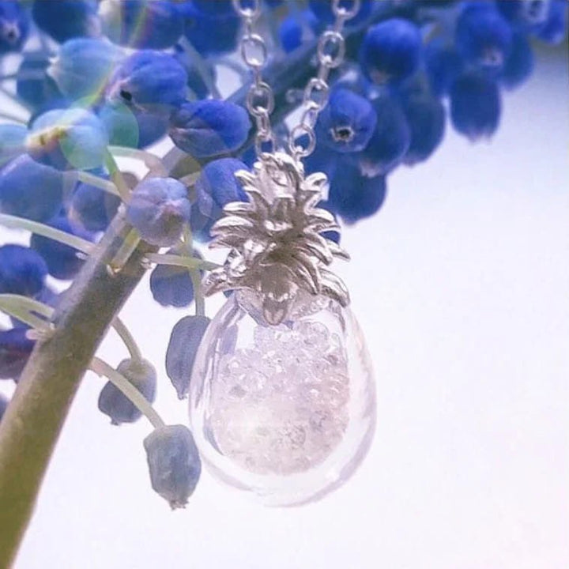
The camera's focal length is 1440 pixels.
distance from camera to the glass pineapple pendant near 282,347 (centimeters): 10
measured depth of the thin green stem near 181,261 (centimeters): 10
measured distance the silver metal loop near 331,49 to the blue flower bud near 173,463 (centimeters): 4
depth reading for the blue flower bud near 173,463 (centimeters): 10
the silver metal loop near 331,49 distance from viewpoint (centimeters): 12
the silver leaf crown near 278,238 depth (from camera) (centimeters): 10
